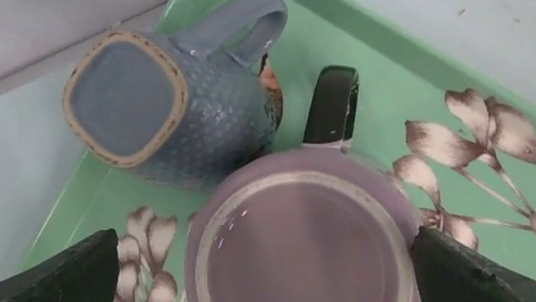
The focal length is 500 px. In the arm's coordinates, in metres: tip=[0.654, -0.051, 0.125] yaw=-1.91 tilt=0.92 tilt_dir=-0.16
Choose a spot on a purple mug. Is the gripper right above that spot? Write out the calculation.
Purple mug: at (300, 278)
Spot straight below the gripper: (275, 238)
Error right in the image ≈ 0.008 m
Error up in the image ≈ -0.013 m
Image right, in the arm's axes = (cos(yaw), sin(yaw)) = (cos(-1.91), sin(-1.91)) = (-0.333, -0.943)
Image up, in the arm's axes = (-sin(yaw), cos(yaw)) = (0.943, -0.333)
Move = error right · image right + error up · image up = 0.008 · (-0.333, -0.943) + (-0.013) · (0.943, -0.333) = (-0.015, -0.003) m
Goal = tip + move = (0.654, -0.051) + (-0.015, -0.003) = (0.639, -0.054) m
Distance to move = √((-0.015)² + (-0.003)²) = 0.015 m
Lined up (within 0.02 m)? 0.015 < 0.02, so yes
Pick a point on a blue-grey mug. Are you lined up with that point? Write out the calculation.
Blue-grey mug: at (178, 108)
Spot straight below the gripper: (275, 238)
Error right in the image ≈ -0.031 m
Error up in the image ≈ 0.042 m
Image right, in the arm's axes = (cos(yaw), sin(yaw)) = (cos(-1.91), sin(-1.91)) = (-0.333, -0.943)
Image up, in the arm's axes = (-sin(yaw), cos(yaw)) = (0.943, -0.333)
Move = error right · image right + error up · image up = -0.031 · (-0.333, -0.943) + 0.042 · (0.943, -0.333) = (0.050, 0.015) m
Goal = tip + move = (0.654, -0.051) + (0.050, 0.015) = (0.704, -0.036) m
Distance to move = √(0.050² + 0.015²) = 0.052 m
Lined up (within 0.02 m)? 0.052 ≥ 0.02, so no
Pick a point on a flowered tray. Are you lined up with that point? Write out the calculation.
Flowered tray: at (528, 192)
Spot straight below the gripper: (275, 238)
Error right in the image ≈ 0.097 m
Error up in the image ≈ 0.013 m
Image right, in the arm's axes = (cos(yaw), sin(yaw)) = (cos(-1.91), sin(-1.91)) = (-0.333, -0.943)
Image up, in the arm's axes = (-sin(yaw), cos(yaw)) = (0.943, -0.333)
Move = error right · image right + error up · image up = 0.097 · (-0.333, -0.943) + 0.013 · (0.943, -0.333) = (-0.020, -0.096) m
Goal = tip + move = (0.654, -0.051) + (-0.020, -0.096) = (0.634, -0.147) m
Distance to move = √((-0.020)² + (-0.096)²) = 0.098 m
Lined up (within 0.02 m)? 0.098 ≥ 0.02, so no
